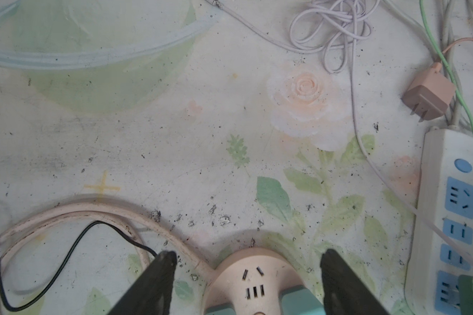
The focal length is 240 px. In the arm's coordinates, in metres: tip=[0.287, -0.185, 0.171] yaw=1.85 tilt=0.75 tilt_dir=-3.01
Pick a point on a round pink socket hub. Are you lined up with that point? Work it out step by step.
Round pink socket hub: pixel (250, 277)
Where the gripper would land if it went straight down: (226, 227)
Offset right in the image: about 0.021 m
Offset up in the image: about -0.037 m
Image right, in the arm's axes = (cos(yaw), sin(yaw)) = (cos(1.85), sin(1.85)) = (-0.276, 0.961)
Image up, in the arm's axes = (-sin(yaw), cos(yaw)) = (-0.961, -0.276)
Move = offset right * image right + offset up * image up = 0.021 * (-0.276, 0.961) + (-0.037) * (-0.961, -0.276) = (0.030, 0.030) m
Goal = tip + move = (0.287, -0.185) + (0.030, 0.030) = (0.317, -0.155) m
Distance to move = sqrt(0.030^2 + 0.030^2) = 0.042 m
Lined up (within 0.02 m)? 0.042 >= 0.02, so no
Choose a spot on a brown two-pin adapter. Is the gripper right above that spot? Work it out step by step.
Brown two-pin adapter: pixel (428, 95)
Where the gripper would land if it went straight down: (226, 227)
Offset right in the image: about 0.233 m
Offset up in the image: about 0.133 m
Image right, in the arm's axes = (cos(yaw), sin(yaw)) = (cos(1.85), sin(1.85)) = (-0.276, 0.961)
Image up, in the arm's axes = (-sin(yaw), cos(yaw)) = (-0.961, -0.276)
Move = offset right * image right + offset up * image up = 0.233 * (-0.276, 0.961) + 0.133 * (-0.961, -0.276) = (-0.192, 0.187) m
Goal = tip + move = (0.287, -0.185) + (-0.192, 0.187) = (0.095, 0.002) m
Distance to move = sqrt((-0.192)^2 + 0.187^2) = 0.268 m
Lined up (within 0.02 m)? 0.268 >= 0.02, so no
